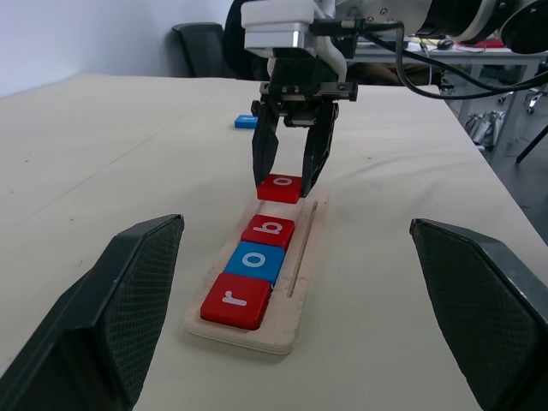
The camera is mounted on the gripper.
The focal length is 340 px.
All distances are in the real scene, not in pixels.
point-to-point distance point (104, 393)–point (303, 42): 17.4 centimetres
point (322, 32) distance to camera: 18.3 centimetres
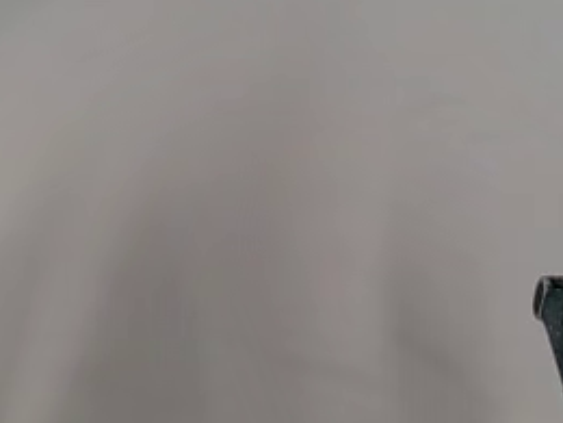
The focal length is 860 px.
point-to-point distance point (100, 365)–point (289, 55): 11.0 centimetres
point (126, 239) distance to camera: 17.7 centimetres
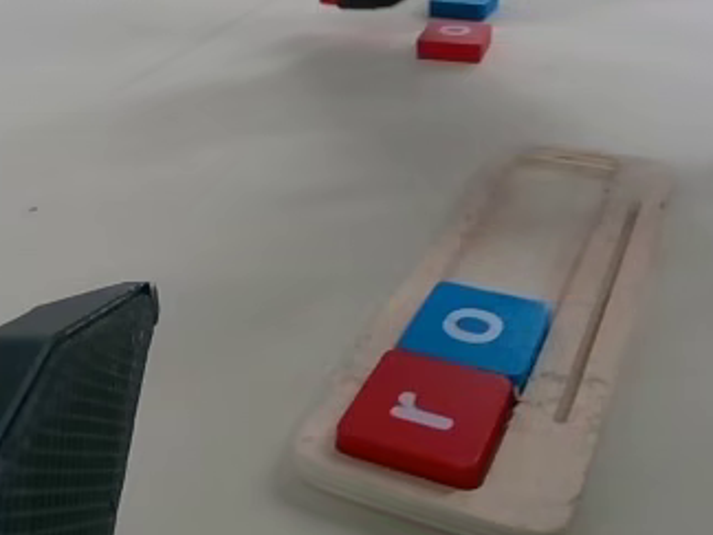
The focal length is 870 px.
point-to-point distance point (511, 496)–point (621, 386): 4.7 centimetres
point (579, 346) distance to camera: 19.6 centimetres
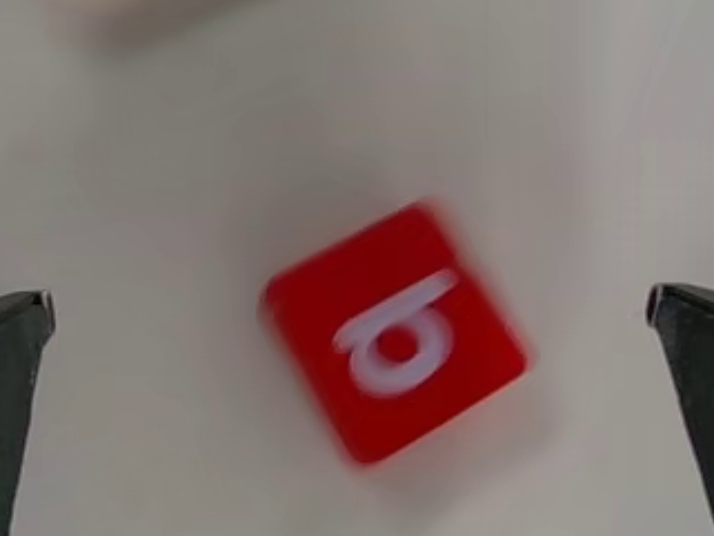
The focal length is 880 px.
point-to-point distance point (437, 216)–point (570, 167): 3.3 centimetres
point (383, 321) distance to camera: 13.3 centimetres
